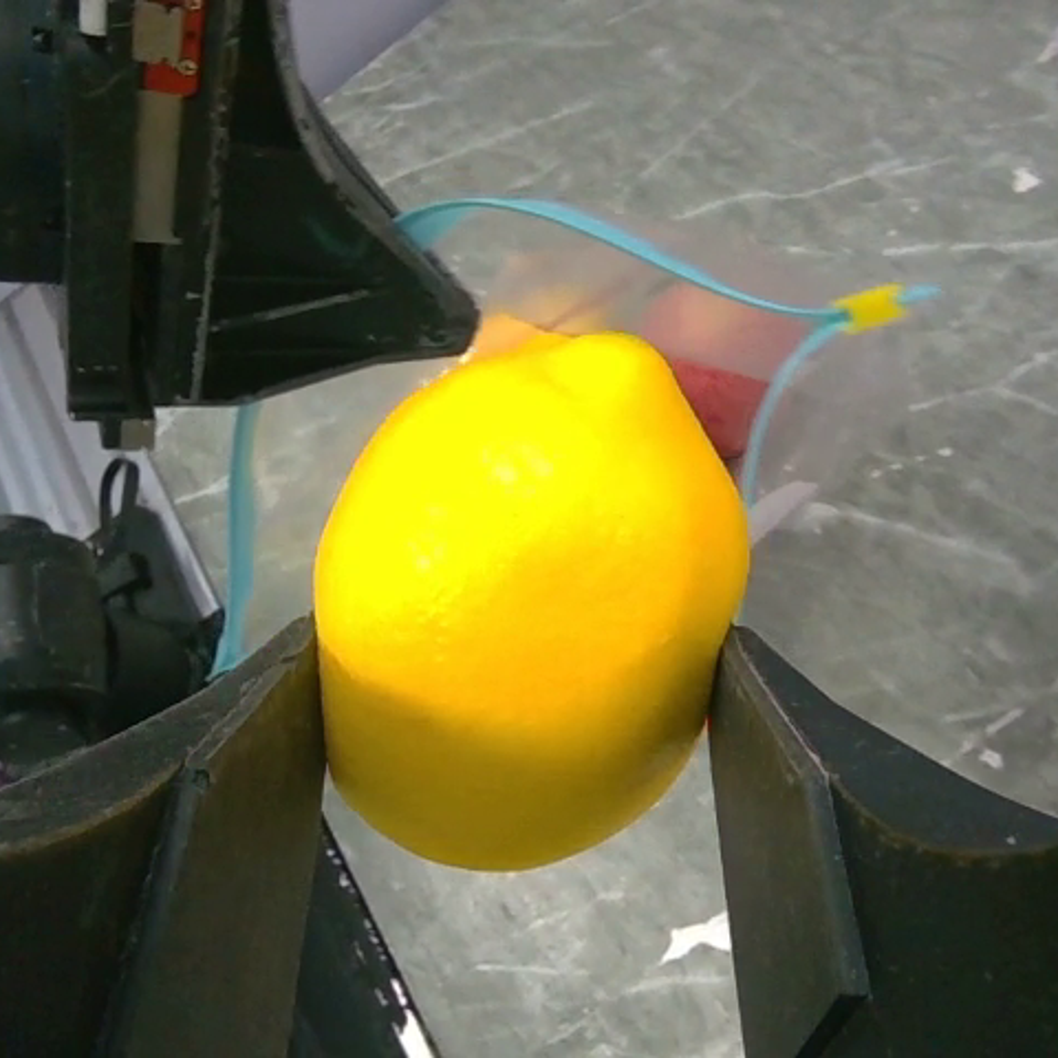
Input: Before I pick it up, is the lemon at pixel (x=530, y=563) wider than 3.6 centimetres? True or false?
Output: True
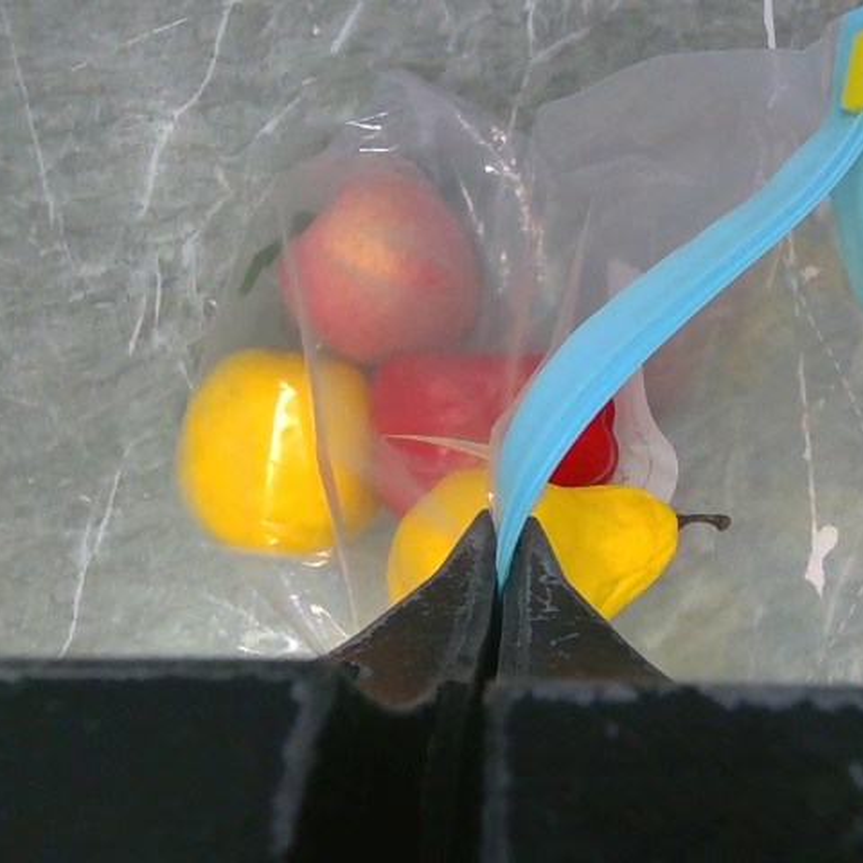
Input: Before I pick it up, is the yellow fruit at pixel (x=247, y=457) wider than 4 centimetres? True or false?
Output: True
